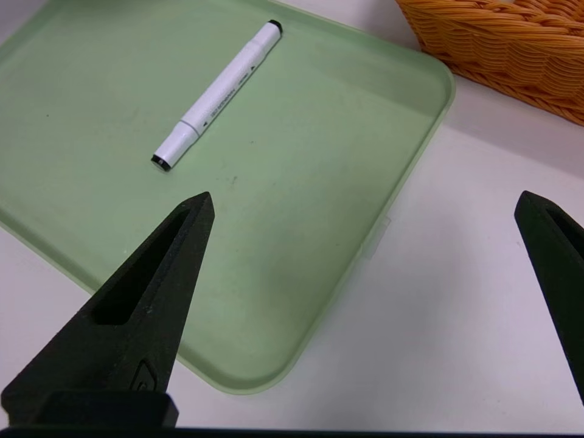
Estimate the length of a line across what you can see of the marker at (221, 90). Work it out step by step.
Real span ≈ 15.0 cm
Edge pixels: (158, 166), (278, 22)
Span in the image = sqrt((278 - 158)^2 + (166 - 22)^2) = 187 px
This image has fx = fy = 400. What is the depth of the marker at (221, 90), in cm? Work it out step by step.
Depth = focal length * real span / span in the image = 400 * 15.0 / 187 = 32.1 cm
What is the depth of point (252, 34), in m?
0.336
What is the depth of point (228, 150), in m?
0.292
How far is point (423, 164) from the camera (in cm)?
27.4
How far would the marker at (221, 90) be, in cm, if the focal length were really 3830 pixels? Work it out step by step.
Depth = focal length * real span / span in the image = 3830 * 15.0 / 187 = 307.2 cm
